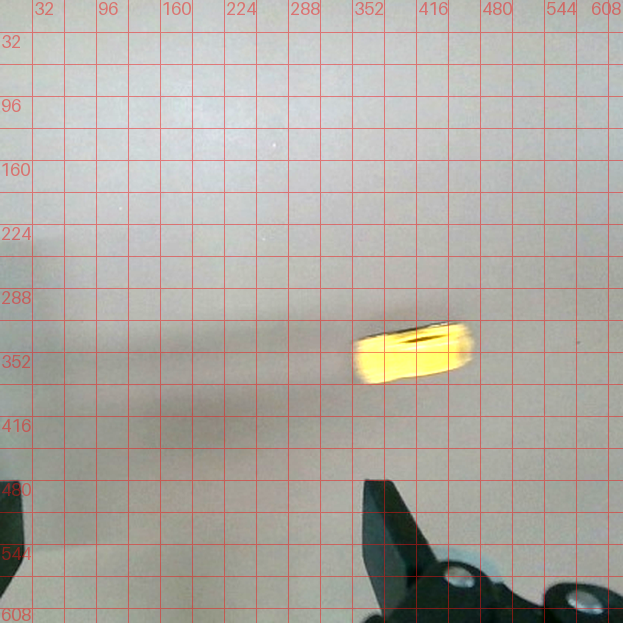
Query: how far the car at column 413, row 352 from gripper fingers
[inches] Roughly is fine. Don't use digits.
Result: eighteen inches
